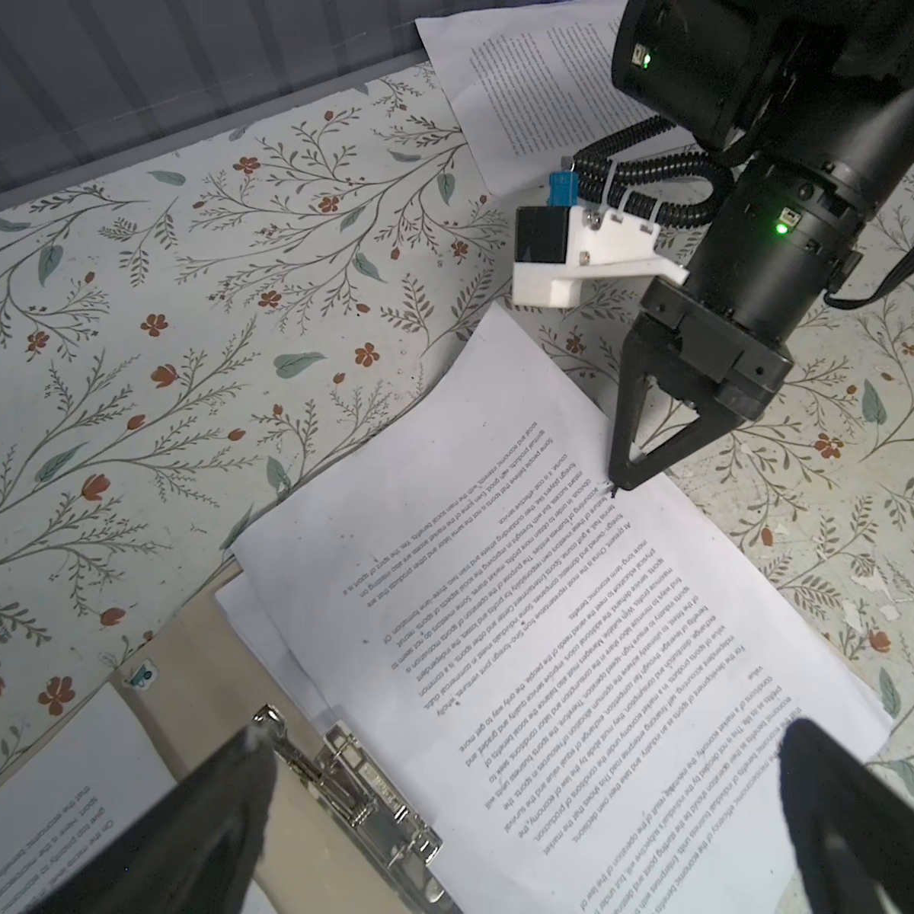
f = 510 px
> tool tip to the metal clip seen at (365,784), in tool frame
Left 3 in, then down 6 in, then forward 3 in
